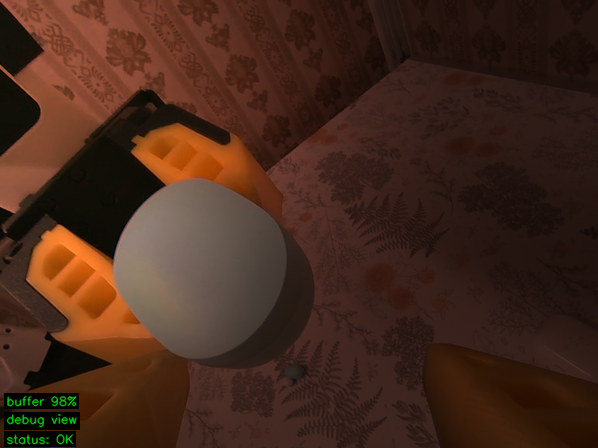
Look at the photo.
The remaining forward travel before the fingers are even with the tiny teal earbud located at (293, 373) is 23 centimetres.
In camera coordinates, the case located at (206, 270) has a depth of 9 centimetres.
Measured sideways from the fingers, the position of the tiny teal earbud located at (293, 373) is 1 centimetre left.
